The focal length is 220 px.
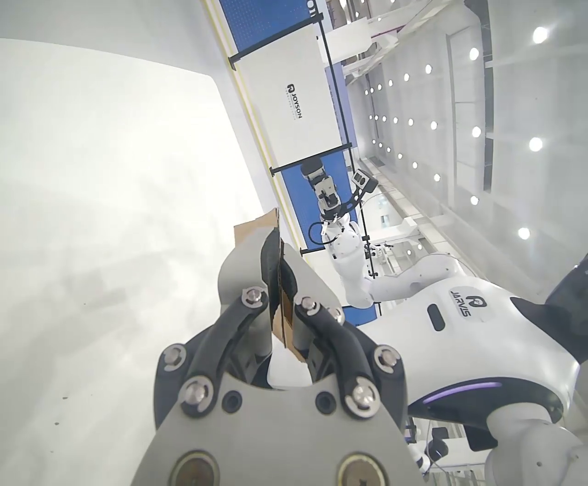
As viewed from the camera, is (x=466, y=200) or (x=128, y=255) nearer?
(x=128, y=255)

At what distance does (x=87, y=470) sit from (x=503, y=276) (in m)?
6.09

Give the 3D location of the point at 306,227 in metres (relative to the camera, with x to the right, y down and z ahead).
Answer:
(0.425, -0.334, 3.670)

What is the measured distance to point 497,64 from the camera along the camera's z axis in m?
3.25

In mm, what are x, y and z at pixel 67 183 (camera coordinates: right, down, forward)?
(-252, -75, 244)

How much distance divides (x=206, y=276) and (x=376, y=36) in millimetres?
6362

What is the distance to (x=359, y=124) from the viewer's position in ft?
22.26

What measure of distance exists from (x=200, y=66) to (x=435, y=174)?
5.97 metres

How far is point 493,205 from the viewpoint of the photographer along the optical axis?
4217 millimetres

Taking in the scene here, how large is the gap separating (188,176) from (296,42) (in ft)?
9.70

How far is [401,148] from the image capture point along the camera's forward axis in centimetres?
658.9

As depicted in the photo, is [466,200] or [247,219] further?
[466,200]

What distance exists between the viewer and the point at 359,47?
393.4 centimetres

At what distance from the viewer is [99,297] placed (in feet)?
0.84

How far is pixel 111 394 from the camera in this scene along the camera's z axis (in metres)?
0.24

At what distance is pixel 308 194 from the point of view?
11.006 ft

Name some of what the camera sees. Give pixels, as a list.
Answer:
- cardboard (248,234)

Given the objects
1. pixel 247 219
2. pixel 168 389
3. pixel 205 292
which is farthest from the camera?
pixel 247 219
